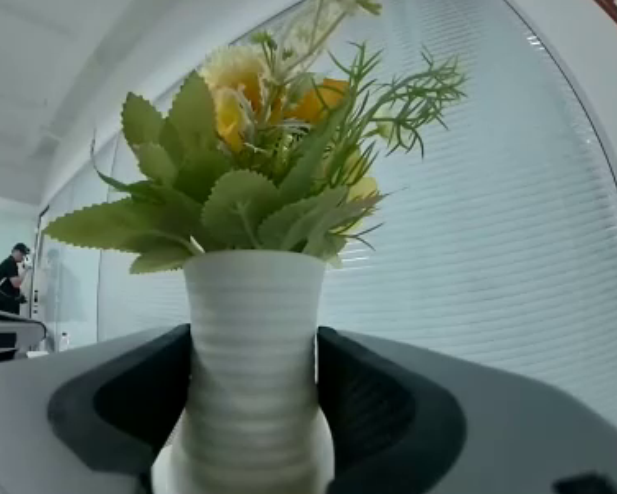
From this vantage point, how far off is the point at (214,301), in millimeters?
90 mm.

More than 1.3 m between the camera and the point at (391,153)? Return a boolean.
False

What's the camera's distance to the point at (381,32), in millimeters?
574 mm.

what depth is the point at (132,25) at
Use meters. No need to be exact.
1.12 m.

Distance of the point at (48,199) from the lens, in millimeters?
1961 mm.

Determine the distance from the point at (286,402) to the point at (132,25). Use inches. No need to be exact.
95 in.

